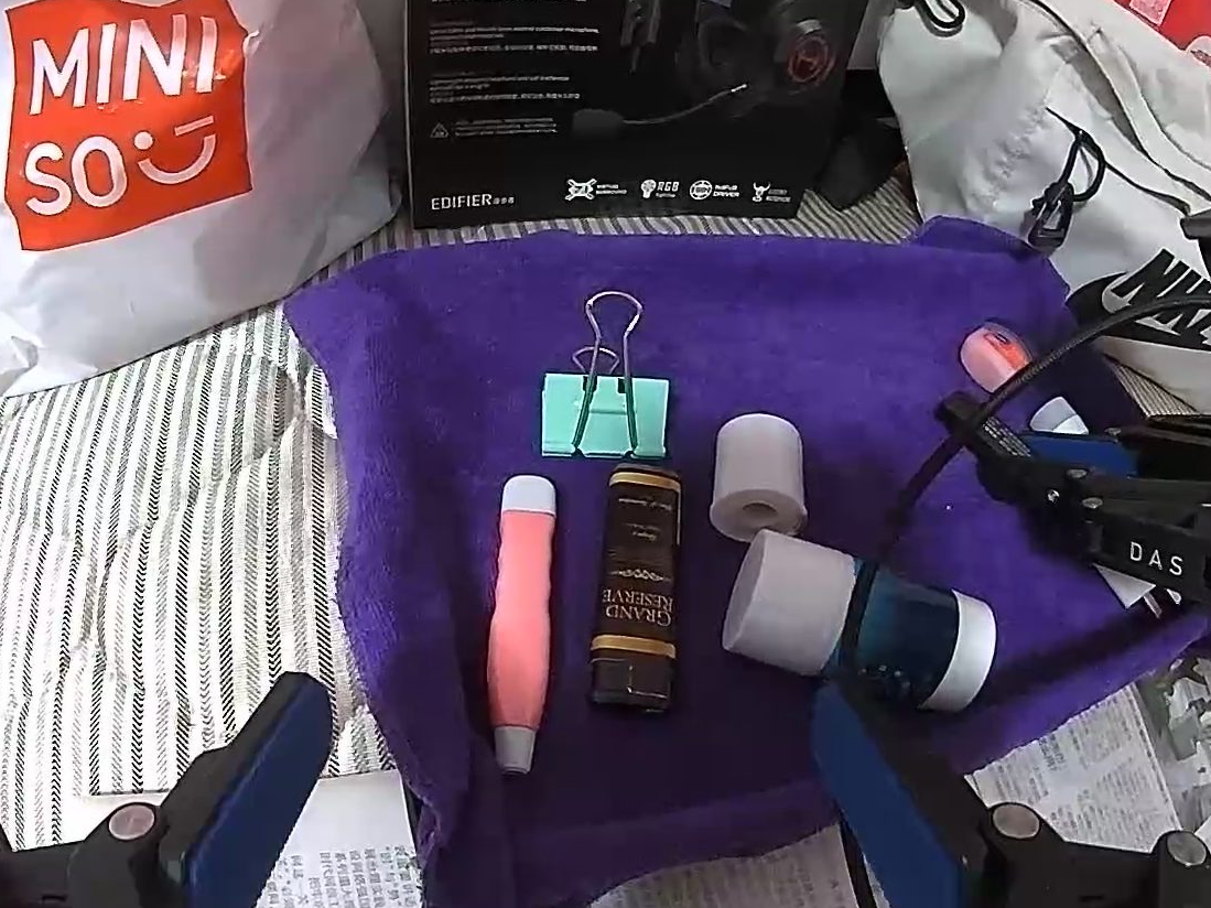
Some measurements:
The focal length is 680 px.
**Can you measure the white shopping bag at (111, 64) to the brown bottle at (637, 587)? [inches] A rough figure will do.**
9 inches

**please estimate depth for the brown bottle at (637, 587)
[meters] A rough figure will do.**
0.19 meters

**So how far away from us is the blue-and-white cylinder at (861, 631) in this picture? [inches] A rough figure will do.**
6 inches

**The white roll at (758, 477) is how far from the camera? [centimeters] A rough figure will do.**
20 centimeters

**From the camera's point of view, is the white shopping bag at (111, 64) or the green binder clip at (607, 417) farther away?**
The green binder clip

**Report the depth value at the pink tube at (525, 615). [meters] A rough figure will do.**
0.18 meters

